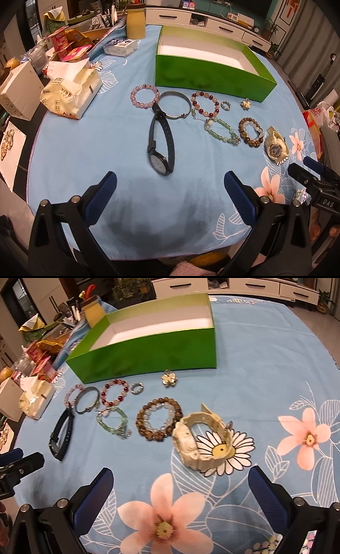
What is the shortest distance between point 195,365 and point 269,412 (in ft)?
0.433

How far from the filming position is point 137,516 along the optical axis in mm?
153

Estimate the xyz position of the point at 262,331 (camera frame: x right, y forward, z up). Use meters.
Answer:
(0.201, 0.282, 0.193)

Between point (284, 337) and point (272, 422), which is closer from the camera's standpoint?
point (272, 422)

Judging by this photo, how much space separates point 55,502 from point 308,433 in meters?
0.383

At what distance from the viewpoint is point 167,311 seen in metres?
0.341

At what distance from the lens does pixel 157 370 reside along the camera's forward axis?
0.863 feet

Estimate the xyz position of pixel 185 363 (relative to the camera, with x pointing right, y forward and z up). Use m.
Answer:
(0.024, 0.243, 0.083)

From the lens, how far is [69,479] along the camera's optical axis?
197 millimetres

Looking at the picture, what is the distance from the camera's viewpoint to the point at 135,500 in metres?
0.164

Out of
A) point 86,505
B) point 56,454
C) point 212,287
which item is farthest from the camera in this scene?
point 212,287

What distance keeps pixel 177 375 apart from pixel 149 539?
0.233 meters

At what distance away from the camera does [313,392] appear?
176 millimetres

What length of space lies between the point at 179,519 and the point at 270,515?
0.104 meters

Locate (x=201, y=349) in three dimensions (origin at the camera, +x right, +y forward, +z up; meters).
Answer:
(0.045, 0.215, 0.097)

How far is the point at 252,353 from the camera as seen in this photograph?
24.7cm

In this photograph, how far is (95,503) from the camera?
0.262 feet

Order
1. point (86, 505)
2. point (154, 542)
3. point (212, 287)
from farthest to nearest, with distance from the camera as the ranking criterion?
1. point (212, 287)
2. point (154, 542)
3. point (86, 505)

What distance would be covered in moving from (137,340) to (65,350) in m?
0.366

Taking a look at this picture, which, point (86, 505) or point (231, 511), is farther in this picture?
point (231, 511)

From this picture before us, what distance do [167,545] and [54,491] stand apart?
19.8 centimetres

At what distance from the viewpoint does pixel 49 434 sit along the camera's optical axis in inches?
10.37

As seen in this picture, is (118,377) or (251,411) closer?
(251,411)
